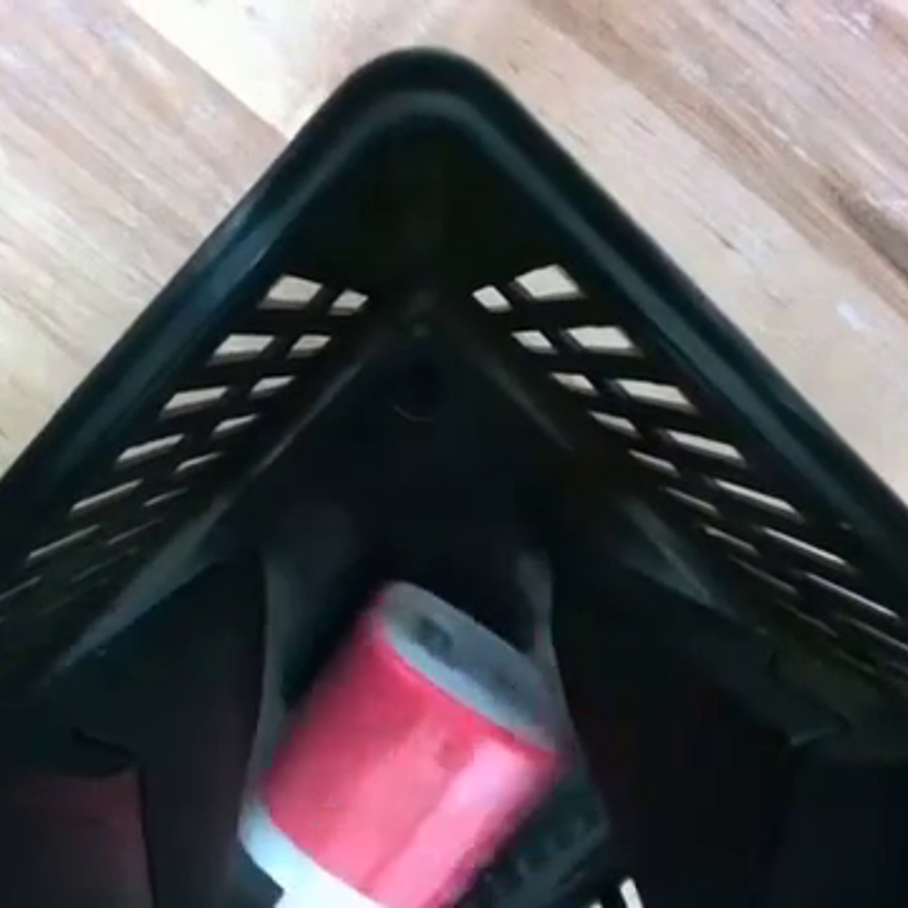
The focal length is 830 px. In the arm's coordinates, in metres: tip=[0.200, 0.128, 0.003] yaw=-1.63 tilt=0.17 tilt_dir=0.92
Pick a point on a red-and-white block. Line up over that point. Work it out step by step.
Red-and-white block: at (417, 742)
Spot straight below the gripper: (427, 590)
Error right in the image ≈ 0.001 m
Error up in the image ≈ -0.012 m
Image right, in the arm's axes = (cos(yaw), sin(yaw)) = (cos(-1.63), sin(-1.63)) = (-0.059, -0.998)
Image up, in the arm's axes = (-sin(yaw), cos(yaw)) = (0.998, -0.059)
Move = error right · image right + error up · image up = 0.001 · (-0.059, -0.998) + (-0.012) · (0.998, -0.059) = (-0.012, 0.000) m
New position = tip + move = (0.200, 0.128) + (-0.012, 0.000) = (0.188, 0.128) m
Distance to move = √((-0.012)² + 0.000²) = 0.012 m
Already lined up (within 0.02 m)? 0.012 < 0.02, so yes
